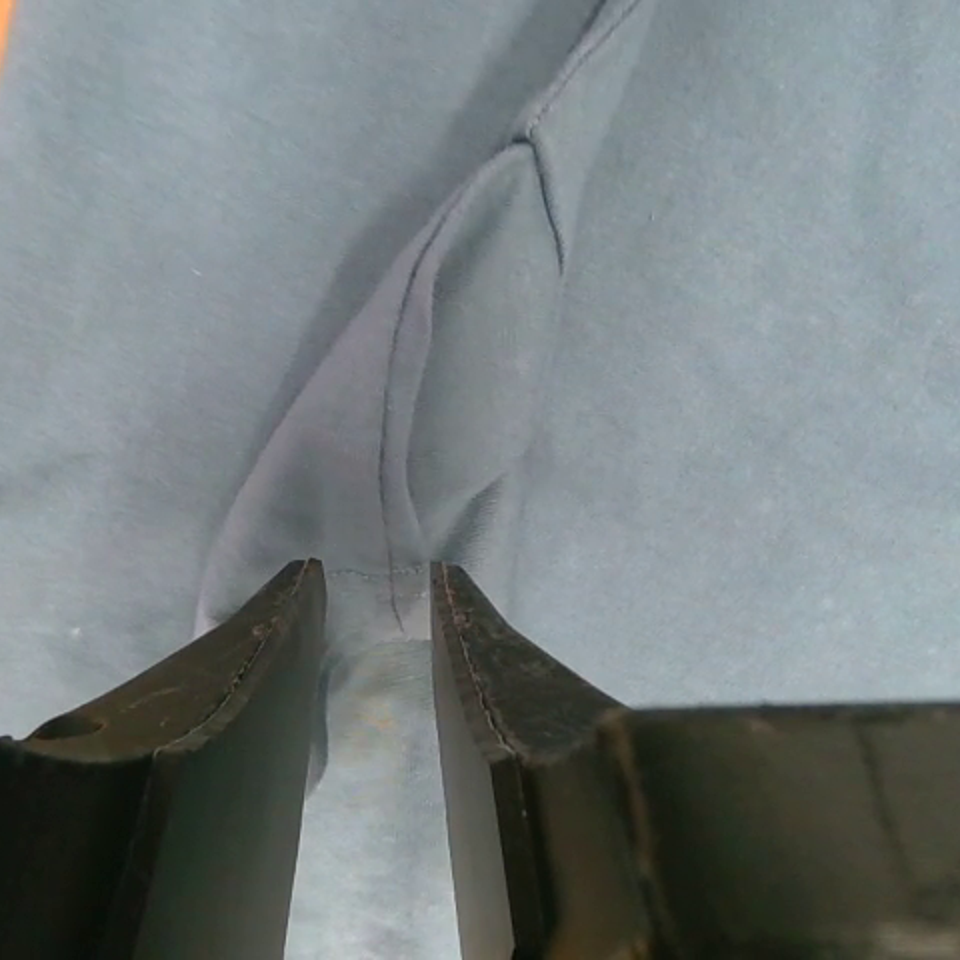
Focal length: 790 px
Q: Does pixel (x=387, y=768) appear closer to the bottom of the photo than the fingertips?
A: yes
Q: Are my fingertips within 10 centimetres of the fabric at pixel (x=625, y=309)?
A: yes
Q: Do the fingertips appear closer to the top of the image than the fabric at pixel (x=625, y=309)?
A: no
